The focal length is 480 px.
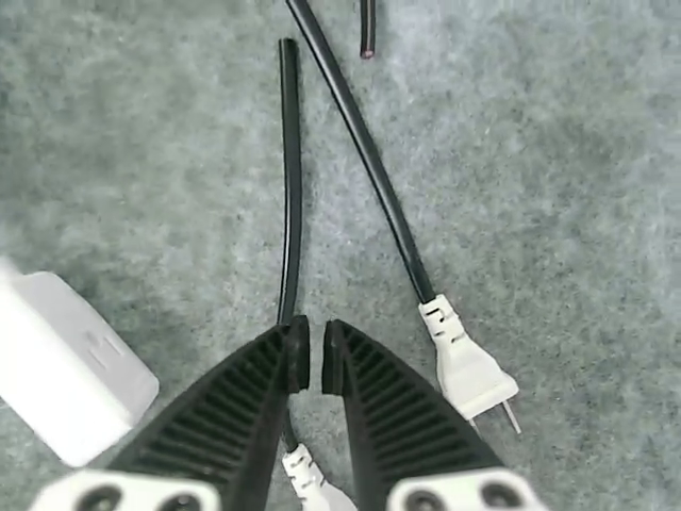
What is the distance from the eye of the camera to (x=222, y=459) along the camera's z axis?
0.083m

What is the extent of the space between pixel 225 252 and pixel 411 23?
91 millimetres

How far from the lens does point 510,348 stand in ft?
0.550

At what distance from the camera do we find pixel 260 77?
0.146 metres

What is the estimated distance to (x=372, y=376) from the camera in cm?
10.6

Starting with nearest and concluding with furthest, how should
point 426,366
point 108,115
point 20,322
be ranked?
point 20,322
point 108,115
point 426,366

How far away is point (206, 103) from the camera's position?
0.477 ft

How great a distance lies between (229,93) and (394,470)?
11.4 centimetres

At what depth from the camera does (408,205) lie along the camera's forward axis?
157mm

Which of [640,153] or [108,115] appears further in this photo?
[640,153]

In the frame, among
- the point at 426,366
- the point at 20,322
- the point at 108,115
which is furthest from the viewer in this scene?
the point at 426,366

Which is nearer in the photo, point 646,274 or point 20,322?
point 20,322

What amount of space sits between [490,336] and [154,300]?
0.365 ft

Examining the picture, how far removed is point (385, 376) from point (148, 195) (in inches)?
3.57

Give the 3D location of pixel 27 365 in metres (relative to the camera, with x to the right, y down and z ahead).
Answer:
(-0.078, 0.029, 0.122)

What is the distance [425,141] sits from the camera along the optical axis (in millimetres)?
154

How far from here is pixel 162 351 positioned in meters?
0.153

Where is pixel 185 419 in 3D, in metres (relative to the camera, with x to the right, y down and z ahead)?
(-0.028, 0.032, 0.091)

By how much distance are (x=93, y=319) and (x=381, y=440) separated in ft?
0.327

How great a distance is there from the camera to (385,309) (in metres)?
0.160

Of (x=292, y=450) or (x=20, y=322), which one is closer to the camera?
(x=20, y=322)

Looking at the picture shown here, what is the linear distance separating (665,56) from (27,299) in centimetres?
20.9

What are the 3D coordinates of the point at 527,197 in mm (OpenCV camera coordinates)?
(63, -18, 161)
